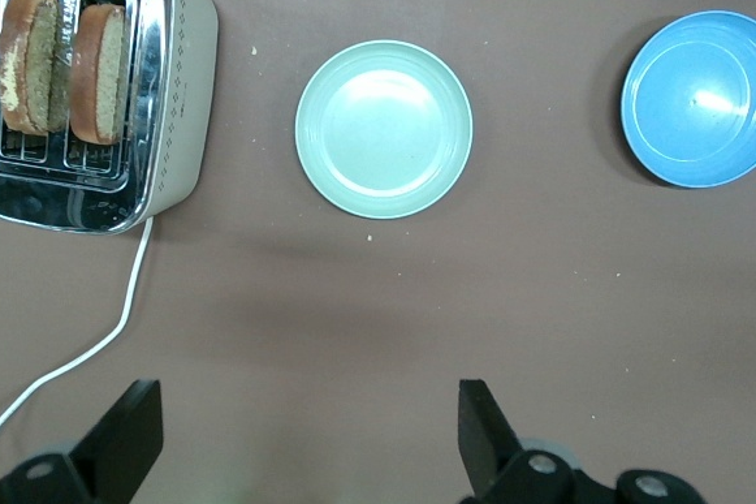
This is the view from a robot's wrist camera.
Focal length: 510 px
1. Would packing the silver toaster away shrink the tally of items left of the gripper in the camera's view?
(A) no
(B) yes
(B) yes
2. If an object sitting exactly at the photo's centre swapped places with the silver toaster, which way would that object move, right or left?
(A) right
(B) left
(B) left
